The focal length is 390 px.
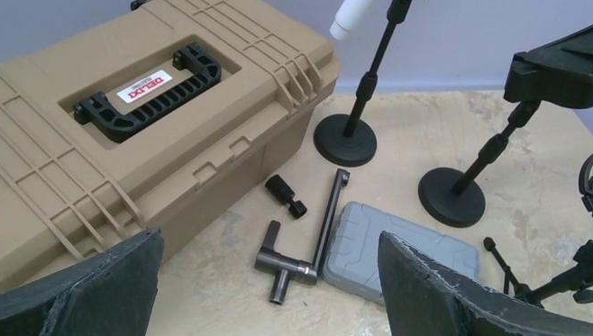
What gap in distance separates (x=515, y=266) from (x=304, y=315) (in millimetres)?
336

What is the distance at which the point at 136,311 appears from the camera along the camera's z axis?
0.388 ft

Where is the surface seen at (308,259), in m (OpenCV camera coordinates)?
(0.017, 0.127, 0.535)

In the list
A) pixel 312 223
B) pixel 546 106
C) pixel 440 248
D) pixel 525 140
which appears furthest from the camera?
pixel 546 106

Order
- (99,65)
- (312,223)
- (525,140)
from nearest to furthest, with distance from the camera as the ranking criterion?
(99,65), (312,223), (525,140)

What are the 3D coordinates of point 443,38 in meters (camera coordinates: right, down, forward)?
(0.276, -0.243, 0.730)

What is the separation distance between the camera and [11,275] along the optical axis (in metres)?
0.270

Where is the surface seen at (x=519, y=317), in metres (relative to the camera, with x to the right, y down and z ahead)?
(0.042, 0.028, 0.073)

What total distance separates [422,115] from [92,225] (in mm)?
619

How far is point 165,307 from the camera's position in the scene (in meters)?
0.468

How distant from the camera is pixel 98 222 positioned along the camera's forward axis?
12.10 inches

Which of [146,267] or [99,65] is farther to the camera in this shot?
[99,65]

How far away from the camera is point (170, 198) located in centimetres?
35.1

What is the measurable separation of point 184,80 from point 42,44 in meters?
0.341

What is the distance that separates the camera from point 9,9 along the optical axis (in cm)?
53.1

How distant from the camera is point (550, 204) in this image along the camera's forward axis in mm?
666

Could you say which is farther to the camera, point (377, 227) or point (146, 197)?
point (377, 227)

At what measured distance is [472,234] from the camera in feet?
1.982

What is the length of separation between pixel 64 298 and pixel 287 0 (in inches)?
23.63

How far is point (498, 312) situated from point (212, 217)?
0.478m

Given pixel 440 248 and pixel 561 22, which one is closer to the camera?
pixel 440 248

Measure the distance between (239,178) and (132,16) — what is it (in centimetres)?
22.9

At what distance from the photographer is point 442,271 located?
4.08 inches
